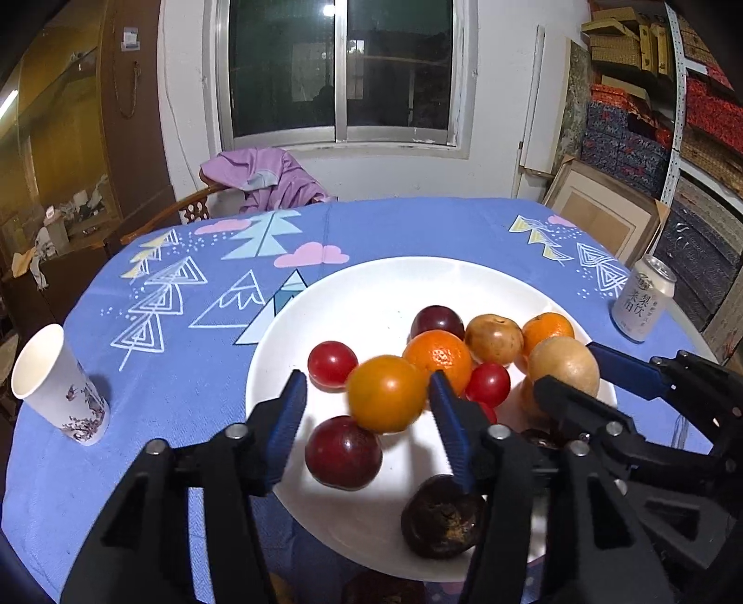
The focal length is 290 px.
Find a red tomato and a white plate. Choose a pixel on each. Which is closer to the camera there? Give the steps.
Red tomato: pixel (331, 361), depth ~ 17.4 cm
White plate: pixel (365, 307), depth ~ 24.1 cm
Depths: 17.4 < 24.1
Answer: red tomato
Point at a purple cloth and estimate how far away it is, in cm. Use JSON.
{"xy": [272, 179], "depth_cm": 81.3}
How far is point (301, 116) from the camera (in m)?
1.066
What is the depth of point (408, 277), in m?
0.258
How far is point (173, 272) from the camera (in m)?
0.307
